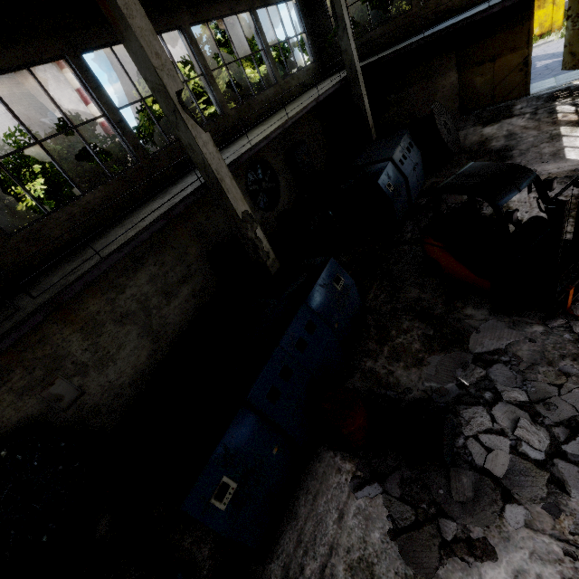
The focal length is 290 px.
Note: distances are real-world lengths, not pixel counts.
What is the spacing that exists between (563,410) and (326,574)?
410 centimetres

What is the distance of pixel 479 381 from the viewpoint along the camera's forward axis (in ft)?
16.3

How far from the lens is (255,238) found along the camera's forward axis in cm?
790

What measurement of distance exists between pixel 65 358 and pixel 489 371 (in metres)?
9.12

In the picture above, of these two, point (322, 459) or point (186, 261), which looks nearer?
point (322, 459)

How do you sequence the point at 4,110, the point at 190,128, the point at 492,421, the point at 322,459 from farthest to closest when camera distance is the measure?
the point at 4,110 → the point at 190,128 → the point at 322,459 → the point at 492,421

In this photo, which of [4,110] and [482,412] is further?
[4,110]

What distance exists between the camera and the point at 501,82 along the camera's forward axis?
43.8 ft

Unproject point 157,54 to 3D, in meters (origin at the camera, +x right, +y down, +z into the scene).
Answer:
(-2.53, -4.51, 5.57)

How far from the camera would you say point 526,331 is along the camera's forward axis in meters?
5.30

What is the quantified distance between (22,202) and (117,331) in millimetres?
9058

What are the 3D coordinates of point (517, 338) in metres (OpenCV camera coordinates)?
(4.15, 0.89, 5.25)

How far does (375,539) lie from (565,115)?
1473 cm

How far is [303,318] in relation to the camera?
18.0ft

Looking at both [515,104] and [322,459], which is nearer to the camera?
[322,459]

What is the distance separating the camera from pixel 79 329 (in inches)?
284

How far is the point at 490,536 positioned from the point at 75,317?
8.88 metres

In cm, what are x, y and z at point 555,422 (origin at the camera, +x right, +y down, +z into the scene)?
(379, 191, 414)

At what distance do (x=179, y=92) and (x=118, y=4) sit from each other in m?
1.49

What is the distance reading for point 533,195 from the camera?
7984 mm

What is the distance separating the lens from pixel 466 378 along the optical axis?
5.03 meters

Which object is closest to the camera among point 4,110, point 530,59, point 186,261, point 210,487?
point 210,487

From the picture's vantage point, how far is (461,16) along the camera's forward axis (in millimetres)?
11180
